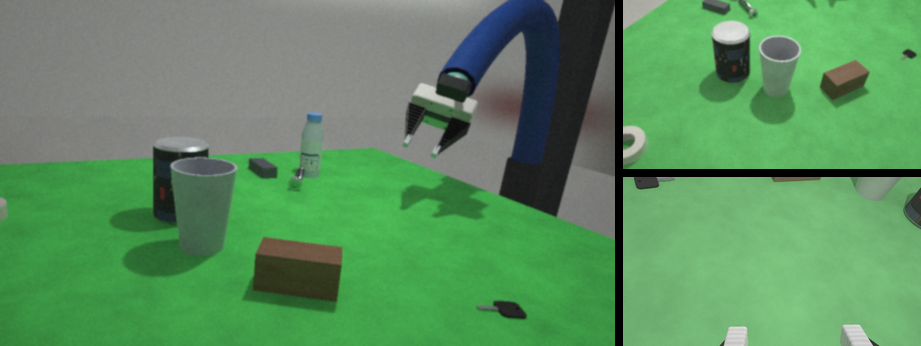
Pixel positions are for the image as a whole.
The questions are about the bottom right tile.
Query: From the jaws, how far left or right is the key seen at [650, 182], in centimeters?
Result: left: 17.3
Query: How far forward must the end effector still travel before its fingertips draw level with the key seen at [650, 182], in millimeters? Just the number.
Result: 240
